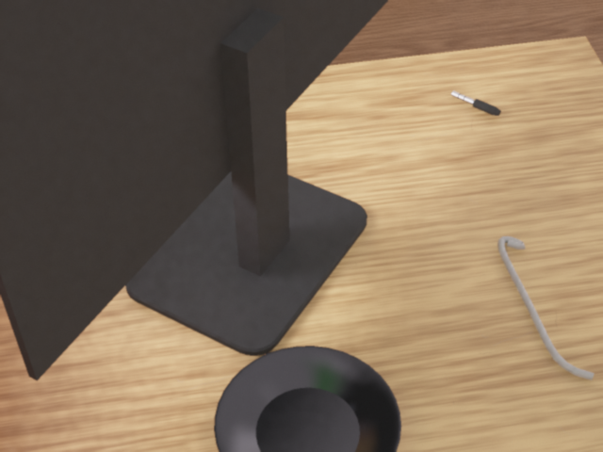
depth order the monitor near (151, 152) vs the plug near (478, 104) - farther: the plug
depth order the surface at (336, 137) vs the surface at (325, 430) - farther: the surface at (336, 137)
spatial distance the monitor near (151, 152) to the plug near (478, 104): 510 millimeters
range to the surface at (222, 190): 1086 millimeters
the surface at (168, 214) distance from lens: 850 millimeters
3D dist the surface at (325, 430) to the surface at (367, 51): 1771 millimeters
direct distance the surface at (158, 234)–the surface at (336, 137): 362 millimeters
